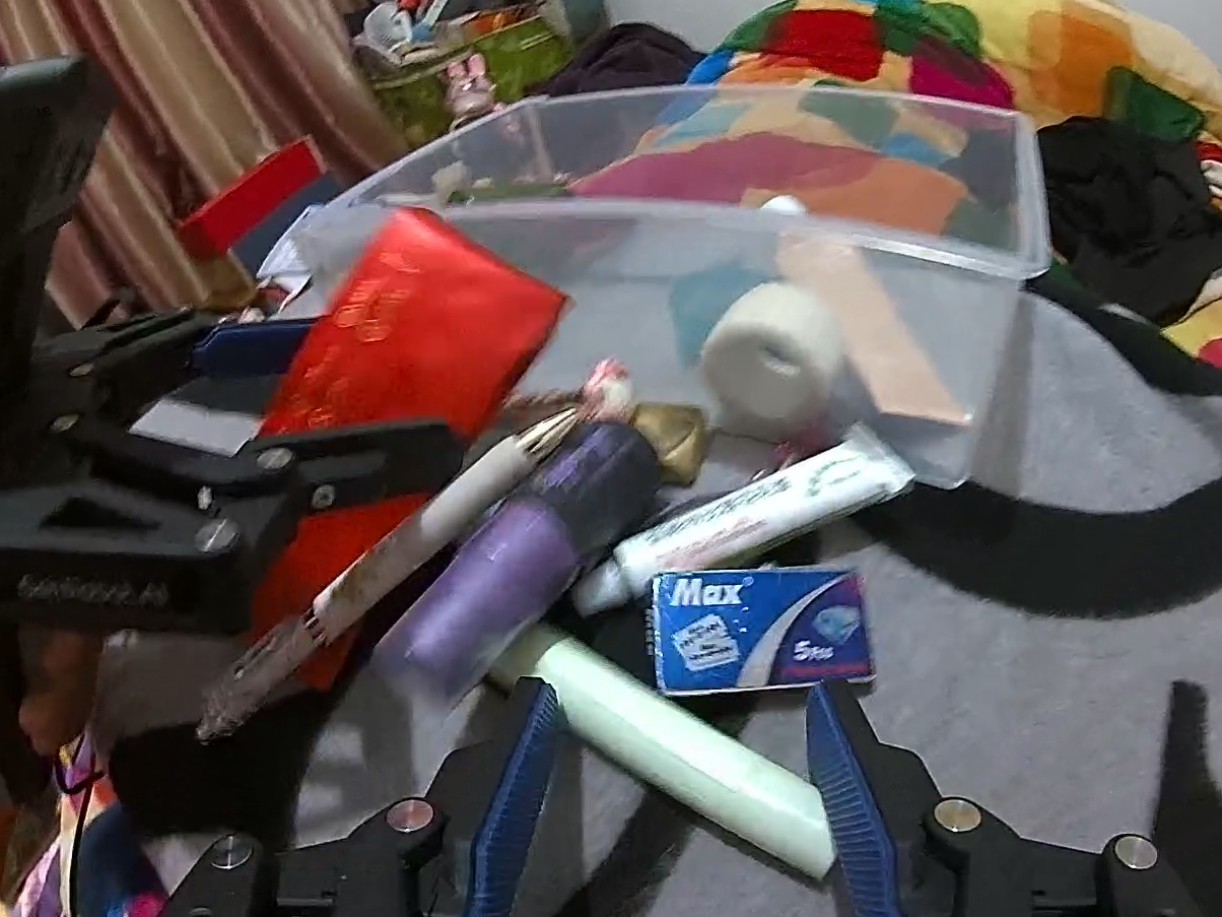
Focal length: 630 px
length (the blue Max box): 49mm
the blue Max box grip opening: 27mm
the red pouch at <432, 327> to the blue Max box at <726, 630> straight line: 100mm
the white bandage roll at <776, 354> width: 36mm
